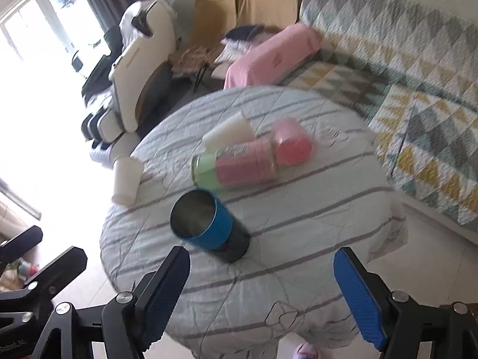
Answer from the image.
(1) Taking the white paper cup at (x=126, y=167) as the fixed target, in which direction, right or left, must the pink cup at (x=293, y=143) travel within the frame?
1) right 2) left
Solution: 2)
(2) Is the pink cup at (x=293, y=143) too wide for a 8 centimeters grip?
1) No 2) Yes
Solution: 1)
